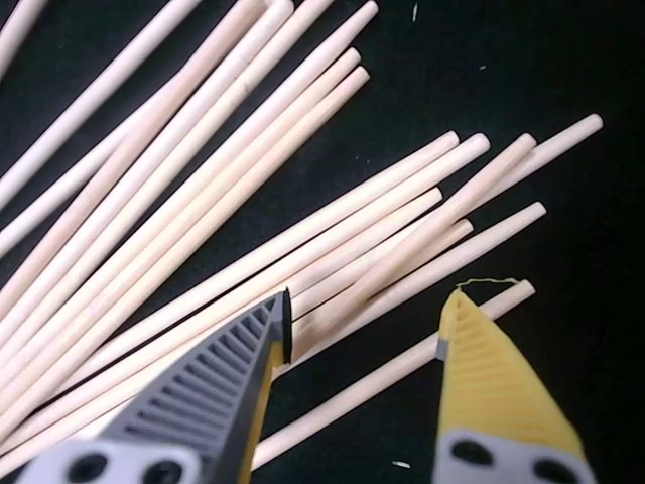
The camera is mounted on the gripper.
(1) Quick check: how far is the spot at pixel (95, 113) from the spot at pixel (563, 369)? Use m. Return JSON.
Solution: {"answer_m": 0.157}
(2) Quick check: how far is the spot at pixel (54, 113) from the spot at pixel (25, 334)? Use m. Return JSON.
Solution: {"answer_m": 0.070}
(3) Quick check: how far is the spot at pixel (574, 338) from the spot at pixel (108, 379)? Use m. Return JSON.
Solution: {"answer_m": 0.139}
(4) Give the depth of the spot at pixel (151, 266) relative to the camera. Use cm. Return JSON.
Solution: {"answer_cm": 14.1}
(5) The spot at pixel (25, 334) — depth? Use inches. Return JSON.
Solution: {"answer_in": 5.8}
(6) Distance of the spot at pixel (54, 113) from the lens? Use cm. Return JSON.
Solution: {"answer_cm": 14.2}
